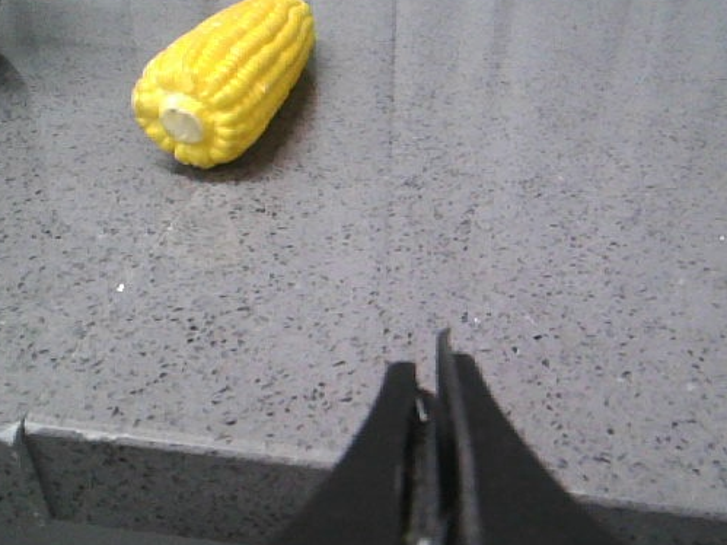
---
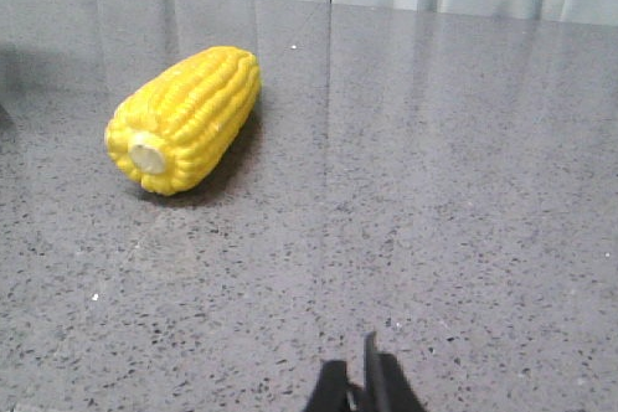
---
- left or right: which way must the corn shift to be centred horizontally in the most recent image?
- Right
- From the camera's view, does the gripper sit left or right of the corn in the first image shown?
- Right
